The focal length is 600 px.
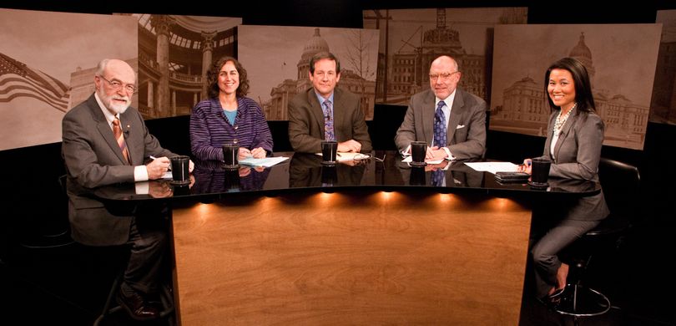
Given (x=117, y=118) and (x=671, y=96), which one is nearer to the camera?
(x=117, y=118)

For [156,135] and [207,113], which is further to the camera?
[156,135]

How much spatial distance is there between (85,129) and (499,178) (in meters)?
2.06

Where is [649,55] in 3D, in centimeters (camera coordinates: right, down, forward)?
(220, -76, 424)

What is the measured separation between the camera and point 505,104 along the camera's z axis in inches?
208

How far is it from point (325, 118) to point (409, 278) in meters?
1.55

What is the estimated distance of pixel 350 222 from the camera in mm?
2912

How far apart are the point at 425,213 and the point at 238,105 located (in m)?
1.63

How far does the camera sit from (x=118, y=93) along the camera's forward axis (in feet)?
10.1

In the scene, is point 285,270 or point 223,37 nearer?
point 285,270

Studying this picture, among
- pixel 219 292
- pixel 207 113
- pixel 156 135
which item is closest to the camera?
pixel 219 292

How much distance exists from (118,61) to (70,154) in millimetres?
529

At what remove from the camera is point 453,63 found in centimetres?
379

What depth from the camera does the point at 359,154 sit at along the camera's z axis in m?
3.64

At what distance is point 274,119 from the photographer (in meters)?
5.88

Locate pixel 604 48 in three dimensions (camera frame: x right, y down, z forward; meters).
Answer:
(2.01, -0.86, 4.53)

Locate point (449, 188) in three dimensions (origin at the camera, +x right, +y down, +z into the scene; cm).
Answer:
(52, 12, 280)

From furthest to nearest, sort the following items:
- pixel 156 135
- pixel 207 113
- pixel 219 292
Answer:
pixel 156 135 → pixel 207 113 → pixel 219 292

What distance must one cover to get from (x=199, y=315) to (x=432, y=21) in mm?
3919

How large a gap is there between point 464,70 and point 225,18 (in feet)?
7.51

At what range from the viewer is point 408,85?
5988 millimetres

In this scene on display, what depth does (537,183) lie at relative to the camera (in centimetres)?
287

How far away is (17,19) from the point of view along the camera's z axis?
387 centimetres
